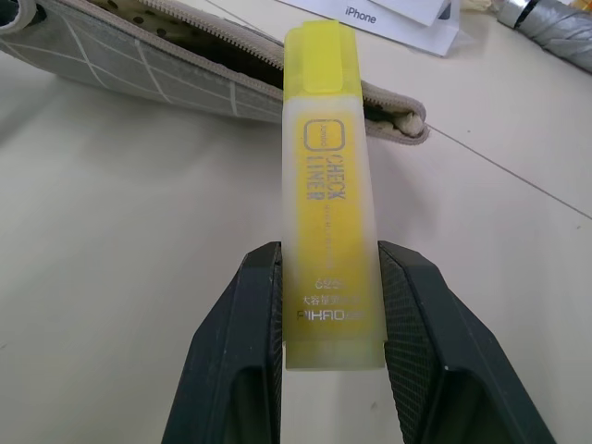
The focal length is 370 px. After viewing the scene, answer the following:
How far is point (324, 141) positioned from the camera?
0.341 ft

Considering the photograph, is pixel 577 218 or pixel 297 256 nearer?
pixel 297 256

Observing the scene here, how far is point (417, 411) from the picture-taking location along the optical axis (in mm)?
65

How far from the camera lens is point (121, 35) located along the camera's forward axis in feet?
0.482

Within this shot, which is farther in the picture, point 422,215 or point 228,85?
point 422,215

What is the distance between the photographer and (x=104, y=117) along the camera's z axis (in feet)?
0.703

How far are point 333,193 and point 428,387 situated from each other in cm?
5.1

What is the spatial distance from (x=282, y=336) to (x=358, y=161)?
5.1cm

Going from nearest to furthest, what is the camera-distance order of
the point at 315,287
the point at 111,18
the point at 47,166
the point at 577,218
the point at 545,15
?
1. the point at 315,287
2. the point at 111,18
3. the point at 47,166
4. the point at 577,218
5. the point at 545,15

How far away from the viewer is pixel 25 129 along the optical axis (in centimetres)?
20.0

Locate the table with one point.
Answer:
(121,232)

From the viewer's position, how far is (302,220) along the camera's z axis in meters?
0.093

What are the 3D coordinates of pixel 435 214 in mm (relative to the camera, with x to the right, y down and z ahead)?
(90, -5, 228)

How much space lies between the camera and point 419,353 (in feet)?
0.209

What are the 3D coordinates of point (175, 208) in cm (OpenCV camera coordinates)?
(-6.0, -0.7, 18.9)

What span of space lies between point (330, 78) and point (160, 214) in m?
0.114

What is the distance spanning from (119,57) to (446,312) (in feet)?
0.555

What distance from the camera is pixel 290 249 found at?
0.091 m

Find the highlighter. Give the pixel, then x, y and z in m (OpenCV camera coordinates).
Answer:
[328,185], at (0.010, -0.010, 0.098)
